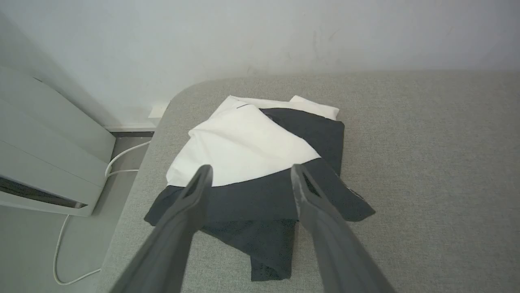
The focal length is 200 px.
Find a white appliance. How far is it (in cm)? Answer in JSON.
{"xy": [40, 162], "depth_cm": 52.6}
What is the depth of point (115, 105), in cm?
76.9
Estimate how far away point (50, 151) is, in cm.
55.2
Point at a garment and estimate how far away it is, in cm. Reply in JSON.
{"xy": [252, 162], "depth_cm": 20.9}
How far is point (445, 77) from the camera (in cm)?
33.2
